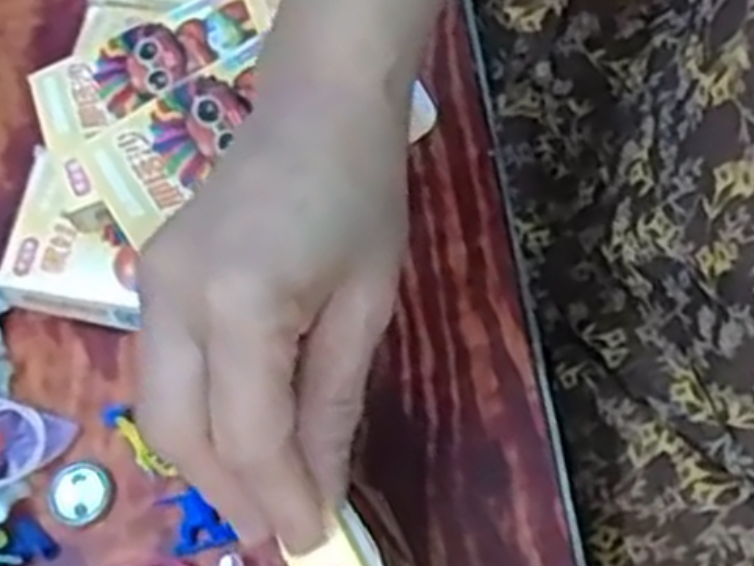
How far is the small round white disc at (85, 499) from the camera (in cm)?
45.0
